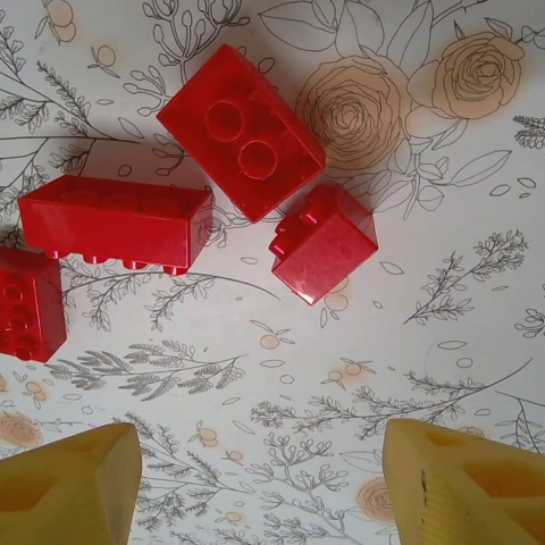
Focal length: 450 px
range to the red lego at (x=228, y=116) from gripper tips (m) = 0.10
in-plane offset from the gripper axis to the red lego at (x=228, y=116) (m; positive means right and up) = -0.01, 0.06
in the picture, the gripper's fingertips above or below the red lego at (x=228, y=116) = below
